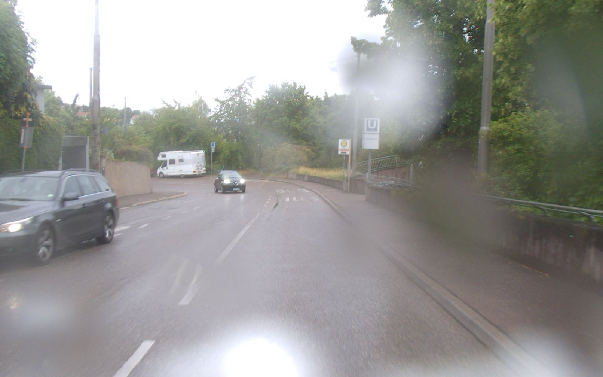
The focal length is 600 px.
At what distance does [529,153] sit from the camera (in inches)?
559

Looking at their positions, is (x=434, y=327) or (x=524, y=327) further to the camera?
(x=434, y=327)

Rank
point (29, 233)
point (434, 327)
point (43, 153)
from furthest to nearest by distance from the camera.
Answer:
point (43, 153) → point (29, 233) → point (434, 327)

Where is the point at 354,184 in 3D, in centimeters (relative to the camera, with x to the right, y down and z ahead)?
(350, -26, 3998)

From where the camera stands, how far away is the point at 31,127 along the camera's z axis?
19180mm

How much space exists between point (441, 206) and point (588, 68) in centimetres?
683

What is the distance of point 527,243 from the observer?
31.9ft

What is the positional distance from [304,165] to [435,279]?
5661 cm

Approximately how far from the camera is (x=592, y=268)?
767cm

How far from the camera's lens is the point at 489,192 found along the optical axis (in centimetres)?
1236

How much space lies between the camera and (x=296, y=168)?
63.5 metres

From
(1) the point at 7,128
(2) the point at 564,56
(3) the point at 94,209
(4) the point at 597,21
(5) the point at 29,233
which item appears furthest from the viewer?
(1) the point at 7,128

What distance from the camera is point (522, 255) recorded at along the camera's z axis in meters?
9.89

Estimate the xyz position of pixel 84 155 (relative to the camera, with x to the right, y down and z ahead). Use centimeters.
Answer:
(-928, -135, 2612)

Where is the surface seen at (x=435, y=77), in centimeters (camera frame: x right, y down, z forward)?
(398, -315, 1778)

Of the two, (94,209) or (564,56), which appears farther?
(94,209)

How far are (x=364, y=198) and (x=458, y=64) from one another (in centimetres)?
1396

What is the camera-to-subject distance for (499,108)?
1605 cm

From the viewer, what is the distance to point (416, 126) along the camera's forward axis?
17.6 meters

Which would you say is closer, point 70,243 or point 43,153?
point 70,243

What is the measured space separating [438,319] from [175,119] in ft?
239

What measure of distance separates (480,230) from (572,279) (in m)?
3.98

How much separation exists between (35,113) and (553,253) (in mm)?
19413
